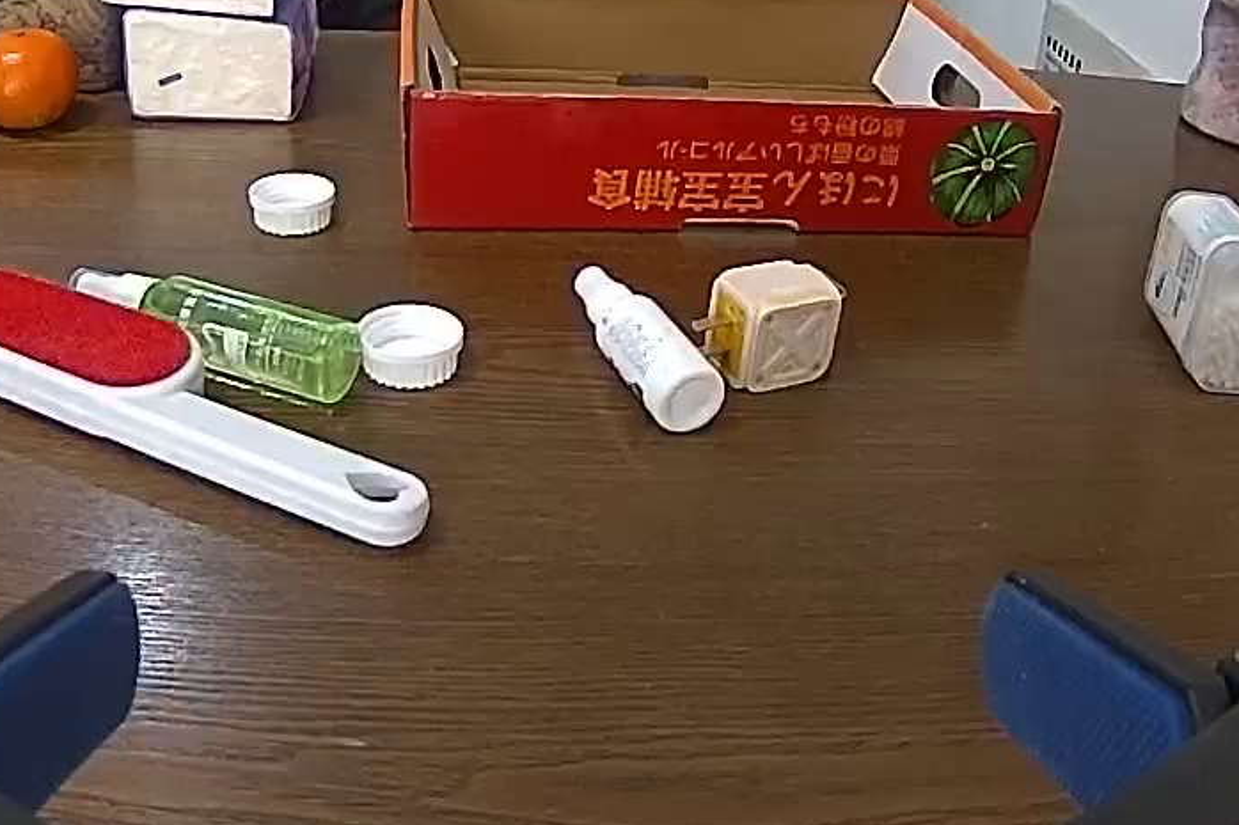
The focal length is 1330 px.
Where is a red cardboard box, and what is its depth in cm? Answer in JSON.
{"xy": [556, 102], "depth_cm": 60.7}
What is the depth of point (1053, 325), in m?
0.587
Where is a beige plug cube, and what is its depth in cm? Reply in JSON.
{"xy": [773, 316], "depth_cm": 50.6}
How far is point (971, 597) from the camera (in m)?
0.413
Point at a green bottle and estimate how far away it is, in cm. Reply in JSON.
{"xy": [290, 348], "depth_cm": 48.5}
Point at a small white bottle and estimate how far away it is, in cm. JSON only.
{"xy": [636, 332], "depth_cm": 50.8}
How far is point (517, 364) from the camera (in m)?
0.529
